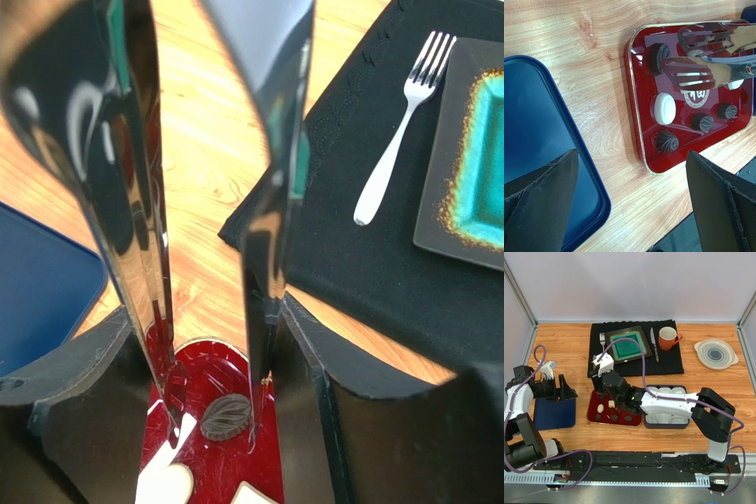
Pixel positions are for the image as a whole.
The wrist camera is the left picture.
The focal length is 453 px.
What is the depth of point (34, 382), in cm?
7.5
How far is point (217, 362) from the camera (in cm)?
30.1
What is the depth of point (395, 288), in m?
0.307
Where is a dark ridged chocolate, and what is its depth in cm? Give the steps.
Location: (226, 417)
Edge pixels: (216, 398), (235, 435)
Apparent size = sqrt((235 - 216)^2 + (435 - 398)^2) = 42 px
Real size ≈ 2.5 cm
Distance = focal length * real size / apparent size = 453 * 2.5 / 42 = 27.0 cm
